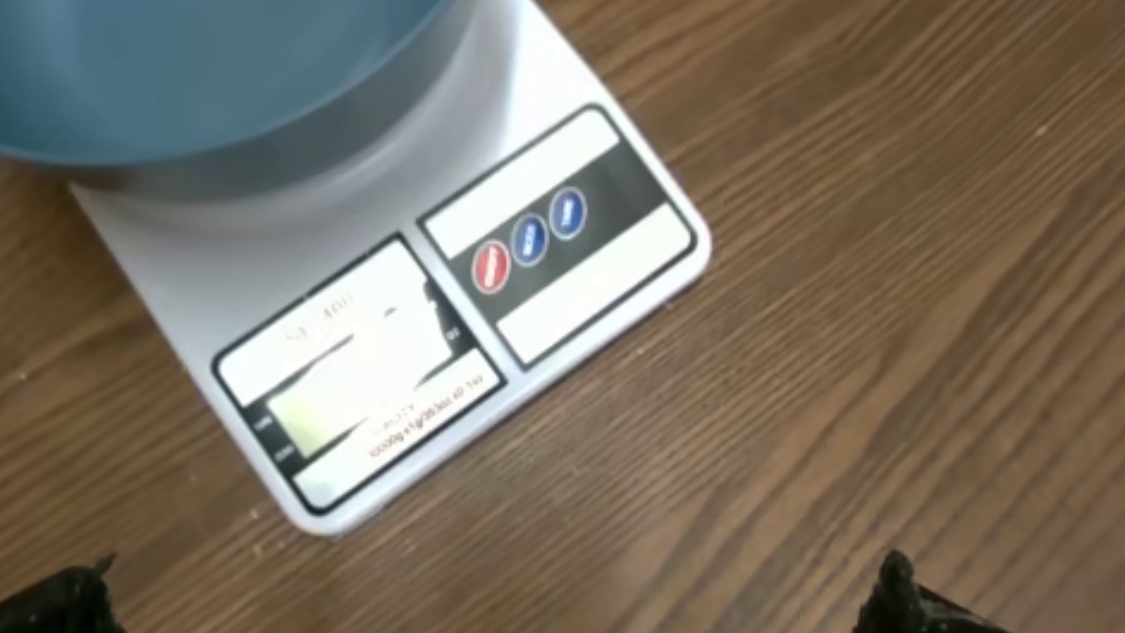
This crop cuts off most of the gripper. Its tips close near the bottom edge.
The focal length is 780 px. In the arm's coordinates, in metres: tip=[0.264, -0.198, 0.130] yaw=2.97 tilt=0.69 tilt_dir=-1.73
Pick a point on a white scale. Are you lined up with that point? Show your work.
White scale: pixel (380, 299)
Spot straight below the gripper: (497, 560)
Error right in the picture: about -0.035 m
Error up in the picture: about 0.074 m
Picture right, in the arm's axes = (cos(yaw), sin(yaw)) = (cos(2.97), sin(2.97)) = (-0.985, 0.171)
Picture up, in the arm's axes = (-sin(yaw), cos(yaw)) = (-0.171, -0.985)
Move = error right * picture right + error up * picture up = -0.035 * (-0.985, 0.171) + 0.074 * (-0.171, -0.985) = (0.022, -0.079) m
New position = tip + move = (0.264, -0.198) + (0.022, -0.079) = (0.286, -0.277) m
Length of the move = sqrt(0.022^2 + (-0.079)^2) = 0.082 m
Lined up (within 0.02 m)? 0.082 >= 0.02, so no
